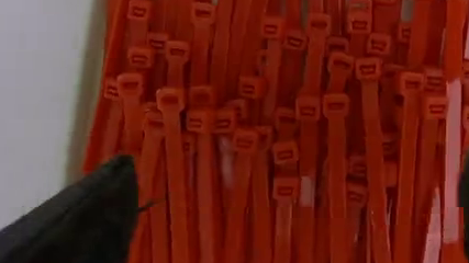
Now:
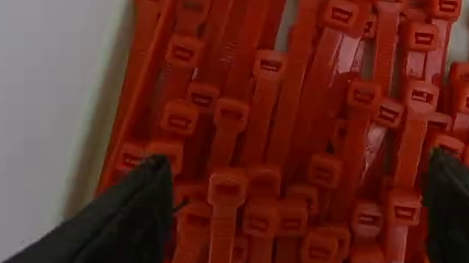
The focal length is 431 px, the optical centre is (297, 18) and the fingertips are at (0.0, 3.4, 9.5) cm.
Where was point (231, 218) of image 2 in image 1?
[176, 121]
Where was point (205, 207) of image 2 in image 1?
[158, 115]
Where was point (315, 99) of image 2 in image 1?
[241, 34]
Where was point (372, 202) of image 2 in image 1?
[288, 106]
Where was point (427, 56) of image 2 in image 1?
out of view
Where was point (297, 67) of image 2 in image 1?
[224, 12]
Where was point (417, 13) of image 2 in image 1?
out of view
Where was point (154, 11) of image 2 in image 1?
out of view
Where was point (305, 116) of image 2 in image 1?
[235, 47]
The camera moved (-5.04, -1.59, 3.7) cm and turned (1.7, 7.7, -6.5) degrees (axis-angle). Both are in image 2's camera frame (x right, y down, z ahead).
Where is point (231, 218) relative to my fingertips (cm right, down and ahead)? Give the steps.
In image 1: (176, 121)
Lens distortion: small
With the camera's turn undone = (176, 121) rotated by (-1.7, -7.7, 6.5) degrees = (97, 122)
Shift in x = 97 − 231 = -134 px
Pixels from centre = 97 − 297 = -200 px
Depth = (focal length × move right − pixels from centre × move ahead) ÷ shift = (431 × (-5.04) − (-200) × 3.7) ÷ (-134) = (-2172.24 − (-740)) ÷ (-134) = -1432.24 ÷ (-134) = 10.7 cm
Right of the camera = (x − centre x) × depth ÷ focal length = (231 − 297) × 10.7 ÷ 431 = -1.6 cm
Down from the camera = (y − centre y) × depth ÷ focal length = (218 − 18) × 10.7 ÷ 431 = 5.0 cm
Offset = (right, down, depth) − fingertips = (-1.6, 5.0, 10.7) − (0.0, 3.4, 9.5) = (-1.6, 1.6, 1.2) cm
Between the fingers? no
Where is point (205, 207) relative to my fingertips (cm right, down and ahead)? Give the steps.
In image 1: (158, 115)
Lens distortion: small
With the camera's turn undone = (158, 115) rotated by (-1.7, -7.7, 6.5) degrees = (78, 114)
Shift in x = 78 − 205 = -127 px
Pixels from centre = 78 − 297 = -219 px
Depth = (focal length × move right − pixels from centre × move ahead) ÷ shift = (431 × (-5.04) − (-219) × 3.7) ÷ (-127) = (-2172.24 − (-810.3)) ÷ (-127) = -1361.94 ÷ (-127) = 10.7 cm
Right of the camera = (x − centre x) × depth ÷ focal length = (205 − 297) × 10.7 ÷ 431 = -2.3 cm
Down from the camera = (y − centre y) × depth ÷ focal length = (207 − 18) × 10.7 ÷ 431 = 4.7 cm
Offset = (right, down, depth) − fingertips = (-2.3, 4.7, 10.7) − (0.0, 3.4, 9.5) = (-2.3, 1.3, 1.2) cm
Between the fingers? maybe
